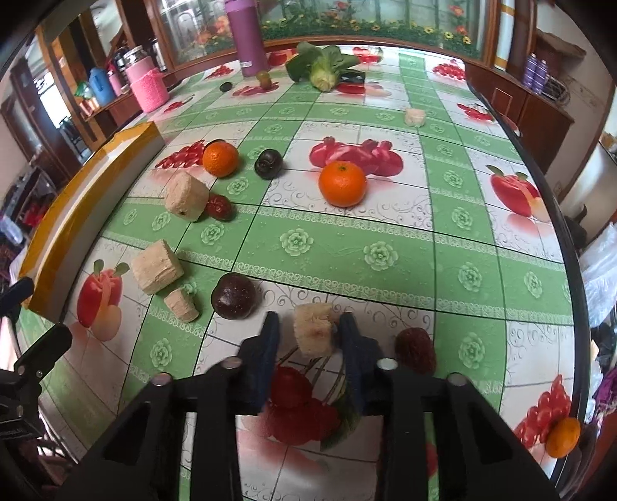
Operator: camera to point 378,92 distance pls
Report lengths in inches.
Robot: In this image, the depth of point 378,92 is roughly 11.3 in.
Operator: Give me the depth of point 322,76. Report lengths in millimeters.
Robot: In this image, the depth of point 322,76 is roughly 276 mm.
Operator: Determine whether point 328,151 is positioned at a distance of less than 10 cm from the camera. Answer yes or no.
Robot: no
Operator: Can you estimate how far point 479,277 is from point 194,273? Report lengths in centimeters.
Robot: The 3D distance between point 194,273 and point 479,277 comes to 20.1 cm.
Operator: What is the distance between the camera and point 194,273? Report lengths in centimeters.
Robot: Point 194,273 appears at a camera distance of 15.7 cm.
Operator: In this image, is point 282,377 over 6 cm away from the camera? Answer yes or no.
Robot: yes
